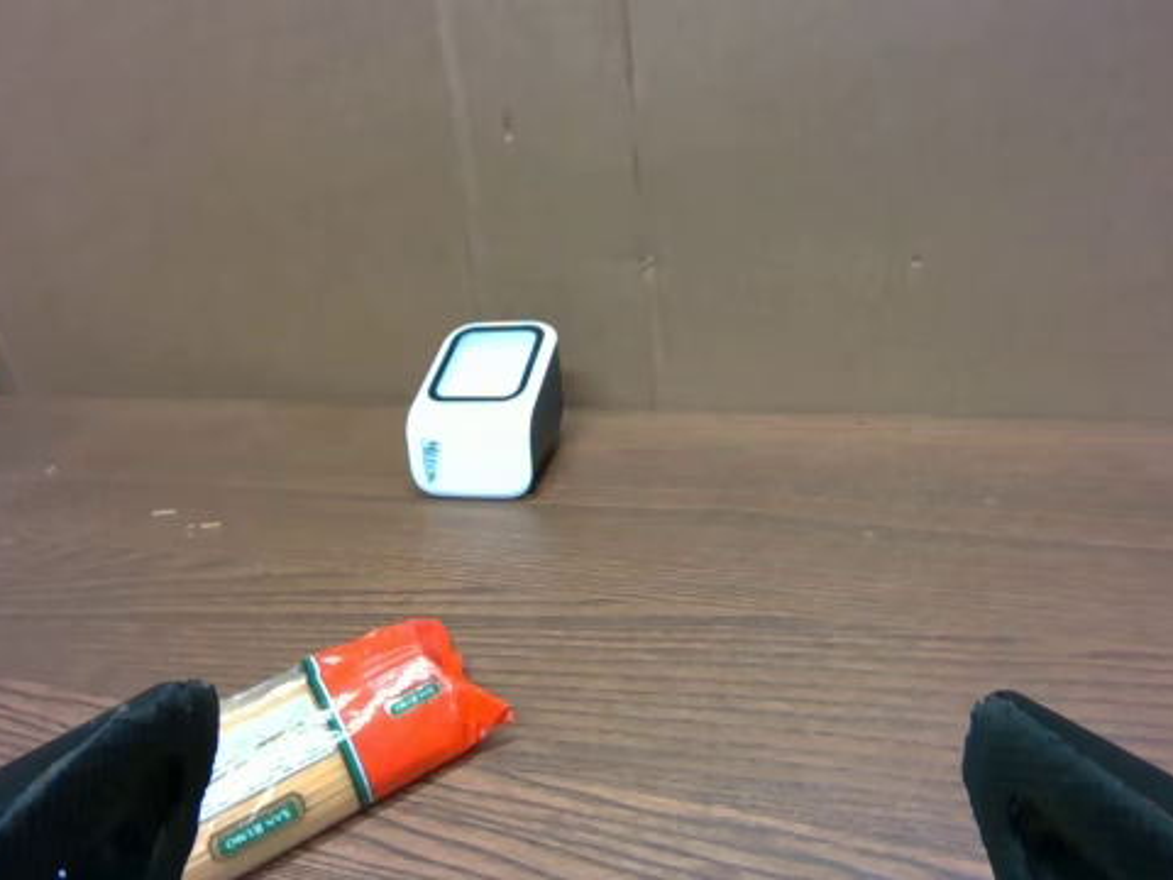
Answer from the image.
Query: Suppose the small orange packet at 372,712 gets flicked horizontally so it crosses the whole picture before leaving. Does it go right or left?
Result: right
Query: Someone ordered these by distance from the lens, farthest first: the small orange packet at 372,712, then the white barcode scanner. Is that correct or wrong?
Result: wrong
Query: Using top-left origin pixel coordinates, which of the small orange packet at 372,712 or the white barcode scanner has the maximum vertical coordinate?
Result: the small orange packet
